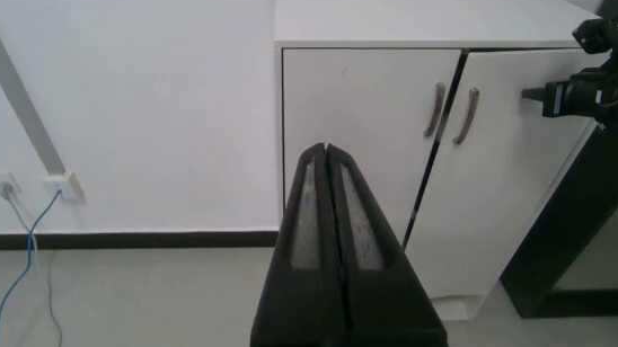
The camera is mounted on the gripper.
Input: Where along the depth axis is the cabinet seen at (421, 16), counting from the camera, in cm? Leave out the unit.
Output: 57.4
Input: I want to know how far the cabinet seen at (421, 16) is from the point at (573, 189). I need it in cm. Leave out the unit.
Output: 54.0
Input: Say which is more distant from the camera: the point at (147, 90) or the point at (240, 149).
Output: point at (240, 149)
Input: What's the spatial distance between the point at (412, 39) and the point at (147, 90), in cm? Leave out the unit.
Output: 59.3
